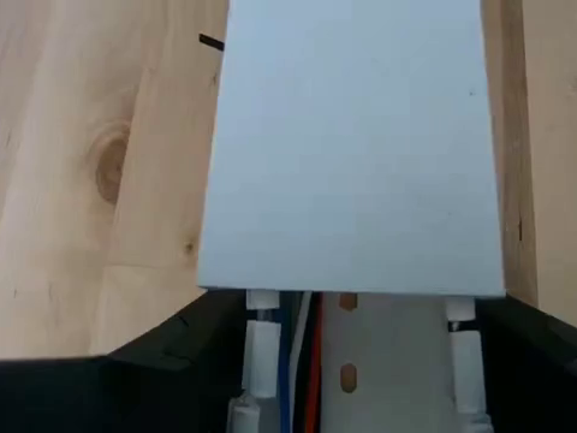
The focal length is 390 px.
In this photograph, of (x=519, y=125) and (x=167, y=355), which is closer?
(x=167, y=355)

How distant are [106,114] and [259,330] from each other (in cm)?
9.4

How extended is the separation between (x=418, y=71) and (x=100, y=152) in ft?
0.332

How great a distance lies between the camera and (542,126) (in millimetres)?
99

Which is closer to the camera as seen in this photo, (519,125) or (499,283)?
(499,283)

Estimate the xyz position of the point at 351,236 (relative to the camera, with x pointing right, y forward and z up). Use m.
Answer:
(0.012, 0.072, -0.004)

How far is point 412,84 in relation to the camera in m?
0.076

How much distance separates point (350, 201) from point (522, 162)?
0.057m

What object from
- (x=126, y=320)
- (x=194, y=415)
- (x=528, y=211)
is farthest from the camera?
(x=126, y=320)

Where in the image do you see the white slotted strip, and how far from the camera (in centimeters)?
(349, 143), 7.5 centimeters

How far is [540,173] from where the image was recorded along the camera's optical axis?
0.316 ft

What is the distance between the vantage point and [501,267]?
6.7 centimetres

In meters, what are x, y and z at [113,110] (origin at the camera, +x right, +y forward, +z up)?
(-0.057, 0.131, 0.035)

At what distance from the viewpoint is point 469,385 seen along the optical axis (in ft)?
0.261

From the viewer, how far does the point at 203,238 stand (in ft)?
0.249

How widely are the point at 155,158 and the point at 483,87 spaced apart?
0.310 feet

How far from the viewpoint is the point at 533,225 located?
94mm

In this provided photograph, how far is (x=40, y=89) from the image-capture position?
13.8cm
